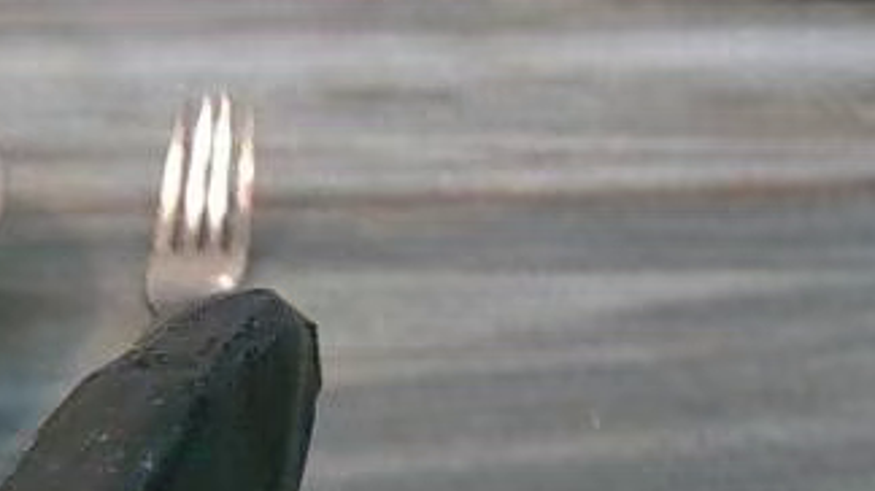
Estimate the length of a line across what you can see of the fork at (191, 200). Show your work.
Physical size: about 2.6 cm
Edges: (158, 197), (252, 208)
Size in the image = sqrt((252 - 158)^2 + (208 - 197)^2) = 95 px
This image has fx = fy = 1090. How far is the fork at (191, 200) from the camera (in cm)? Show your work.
Depth = focal length * physical size / size in the image = 1090 * 2.6 / 95 = 29.8 cm
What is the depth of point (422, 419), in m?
0.222
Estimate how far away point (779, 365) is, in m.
0.240
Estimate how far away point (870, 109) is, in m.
0.357
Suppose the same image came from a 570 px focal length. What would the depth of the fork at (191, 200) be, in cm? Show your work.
Depth = focal length * physical size / size in the image = 570 * 2.6 / 95 = 15.6 cm
